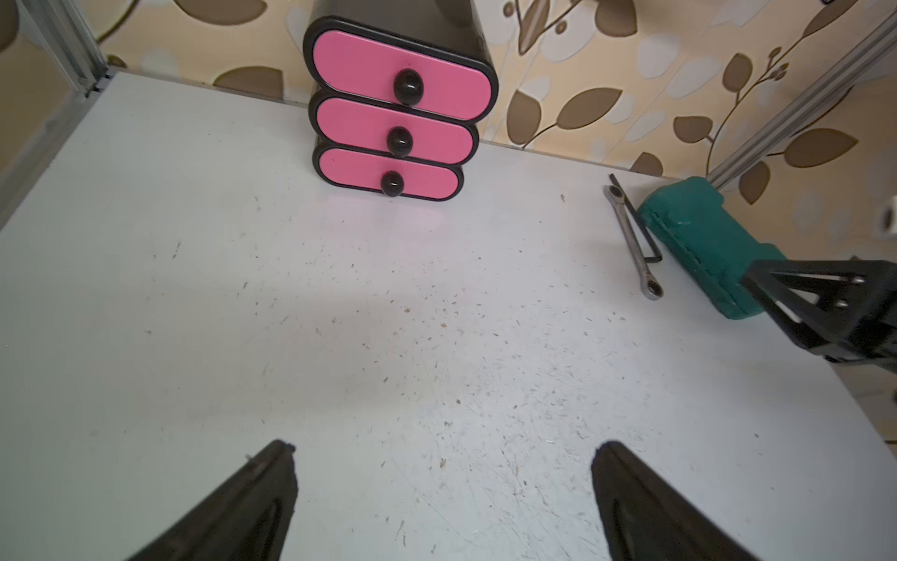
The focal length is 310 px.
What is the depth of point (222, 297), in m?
0.311
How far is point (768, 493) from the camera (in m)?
0.373
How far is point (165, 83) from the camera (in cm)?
42.8
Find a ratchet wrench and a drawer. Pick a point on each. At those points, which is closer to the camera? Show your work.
Ratchet wrench: at (652, 291), depth ~ 48.2 cm
Drawer: at (353, 123), depth ~ 34.9 cm
Compare the depths: 34.9 < 48.2
Closer: drawer
